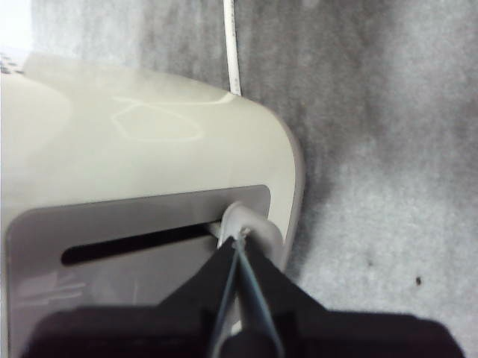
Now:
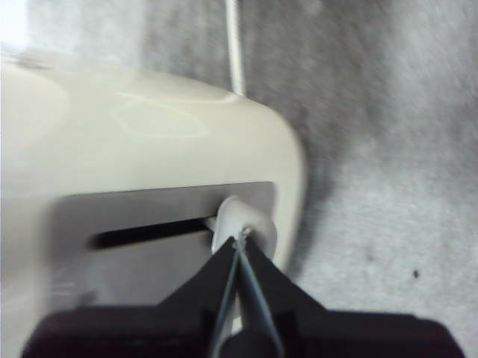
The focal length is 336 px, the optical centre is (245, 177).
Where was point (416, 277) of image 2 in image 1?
[419, 284]
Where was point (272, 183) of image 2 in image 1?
[266, 185]
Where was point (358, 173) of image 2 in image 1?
[357, 174]
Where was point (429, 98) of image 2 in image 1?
[432, 94]
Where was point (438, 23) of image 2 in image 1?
[441, 14]
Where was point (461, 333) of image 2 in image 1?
[467, 344]
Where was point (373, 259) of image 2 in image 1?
[374, 264]
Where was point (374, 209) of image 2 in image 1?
[374, 211]
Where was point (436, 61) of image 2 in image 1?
[439, 55]
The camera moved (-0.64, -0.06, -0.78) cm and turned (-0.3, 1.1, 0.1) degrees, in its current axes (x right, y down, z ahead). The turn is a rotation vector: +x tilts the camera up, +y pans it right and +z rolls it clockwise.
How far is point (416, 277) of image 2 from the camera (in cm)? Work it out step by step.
Match in image 1: (419, 284)
Lens distortion: small
Corrected for the turn = (419, 284) rotated by (0.3, -1.1, -0.1) degrees = (411, 281)
Disparity in x = 411 - 416 = -5 px, too small to triangulate
Estimated depth ~ 16.6 cm
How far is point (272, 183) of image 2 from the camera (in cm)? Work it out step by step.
Match in image 1: (266, 185)
Lens distortion: small
Corrected for the turn = (266, 185) rotated by (0.3, -1.1, -0.1) degrees = (260, 183)
Disparity in x = 260 - 272 = -12 px
Pixels from centre = 260 - 245 = 15 px
Depth = (focal length * move right - pixels from centre * move ahead) / disparity = (336 * (-0.64) - 15 * (-0.78)) / (-12) = (-215.04 - (-11.7)) / (-12) = -203.34 / (-12) = 16.9 cm
